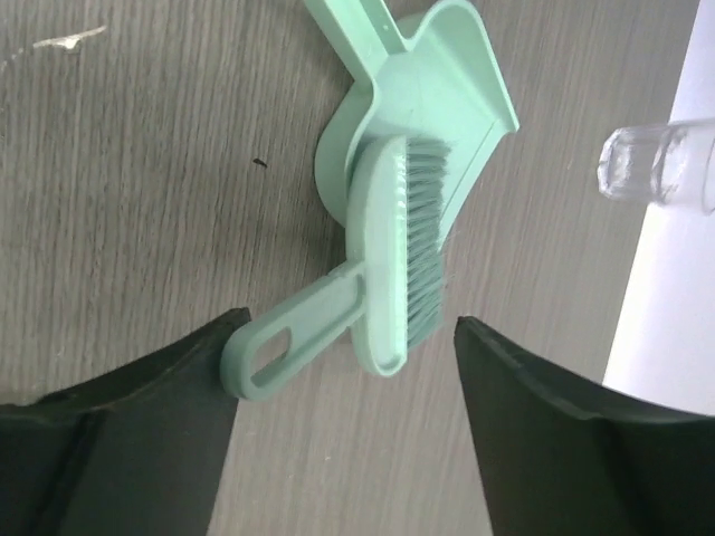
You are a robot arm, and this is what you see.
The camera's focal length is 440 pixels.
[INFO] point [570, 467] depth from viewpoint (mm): 69
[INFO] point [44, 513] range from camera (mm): 58
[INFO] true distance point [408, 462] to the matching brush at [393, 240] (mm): 195
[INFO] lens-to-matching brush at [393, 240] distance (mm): 206
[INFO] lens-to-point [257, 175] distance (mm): 201
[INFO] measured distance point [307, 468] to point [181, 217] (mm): 165
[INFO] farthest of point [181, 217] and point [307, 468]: point [307, 468]
